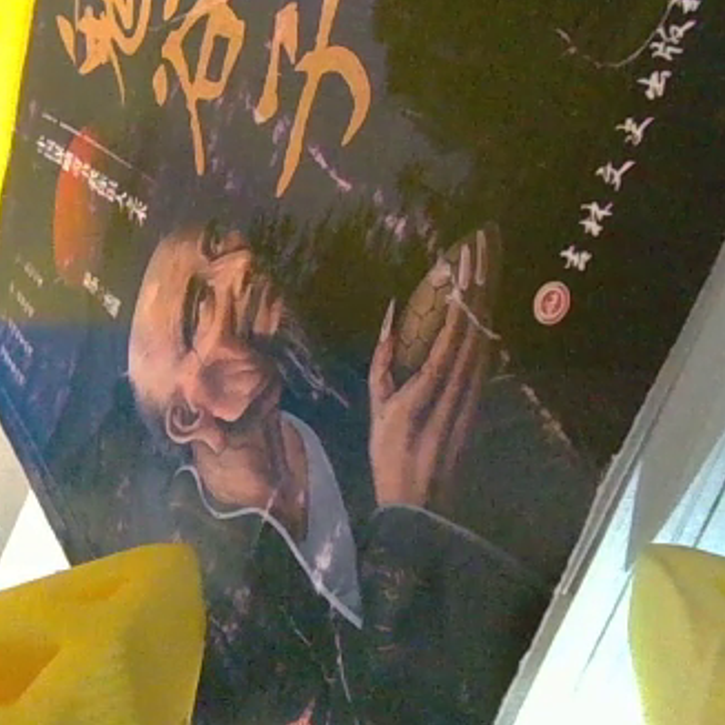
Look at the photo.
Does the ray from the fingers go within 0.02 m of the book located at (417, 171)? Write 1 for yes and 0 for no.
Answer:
0
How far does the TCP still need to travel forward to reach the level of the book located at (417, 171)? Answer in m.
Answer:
0.037 m or so.
